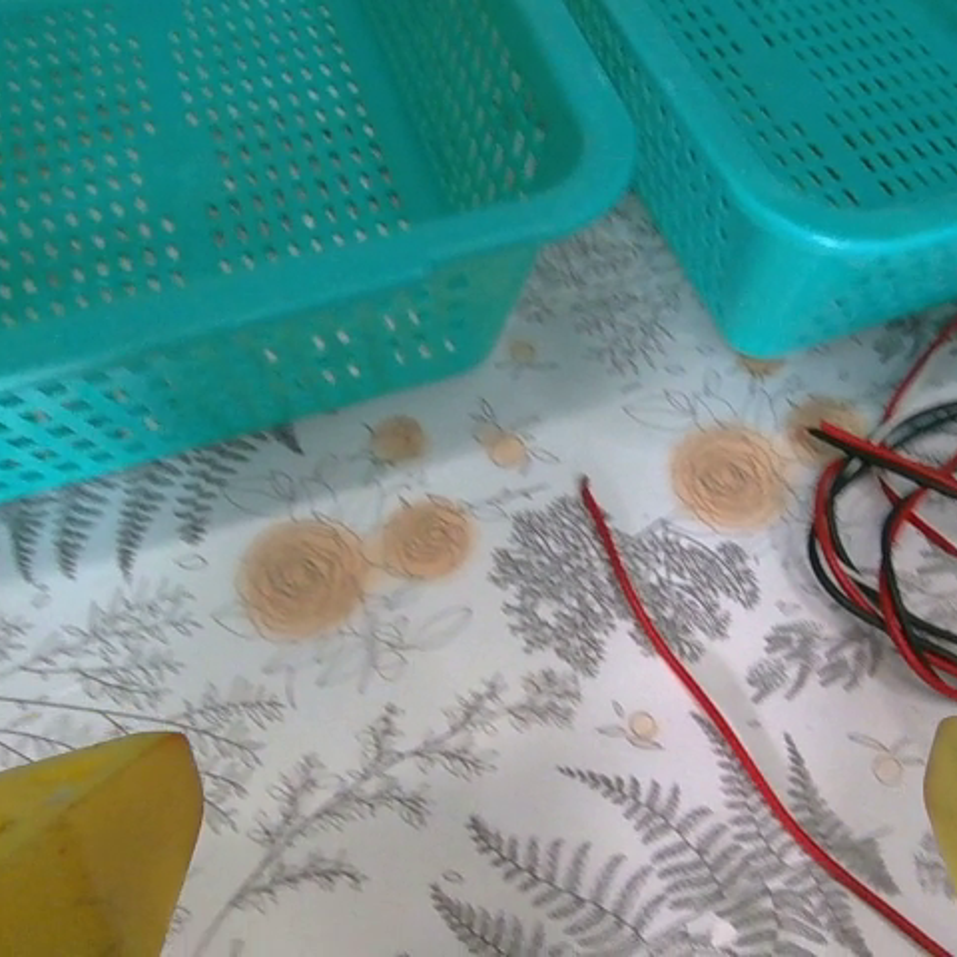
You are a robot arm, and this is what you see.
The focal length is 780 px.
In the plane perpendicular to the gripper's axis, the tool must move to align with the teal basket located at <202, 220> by 143 mm left and 30 mm up.
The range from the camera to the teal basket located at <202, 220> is 313 mm.
